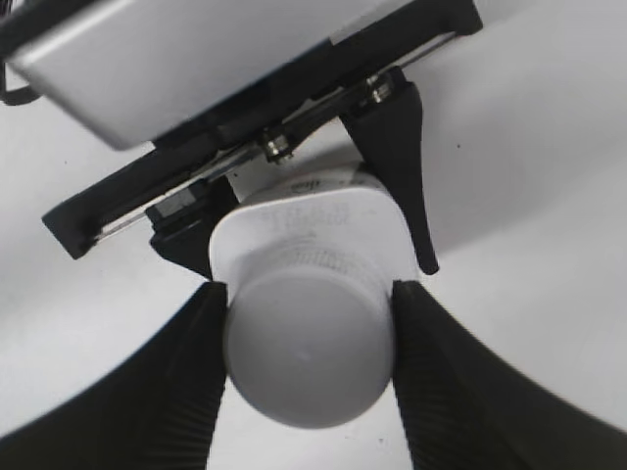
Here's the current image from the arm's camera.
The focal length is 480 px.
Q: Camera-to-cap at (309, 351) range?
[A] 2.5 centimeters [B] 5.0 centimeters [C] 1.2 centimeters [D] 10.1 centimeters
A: [D] 10.1 centimeters
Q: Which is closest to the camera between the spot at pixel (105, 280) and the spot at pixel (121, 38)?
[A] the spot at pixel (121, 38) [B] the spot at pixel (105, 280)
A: [A] the spot at pixel (121, 38)
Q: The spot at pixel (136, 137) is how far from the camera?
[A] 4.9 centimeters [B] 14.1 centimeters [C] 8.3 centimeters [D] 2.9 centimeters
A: [C] 8.3 centimeters
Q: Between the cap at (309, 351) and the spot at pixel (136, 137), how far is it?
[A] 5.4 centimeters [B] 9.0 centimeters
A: [A] 5.4 centimeters
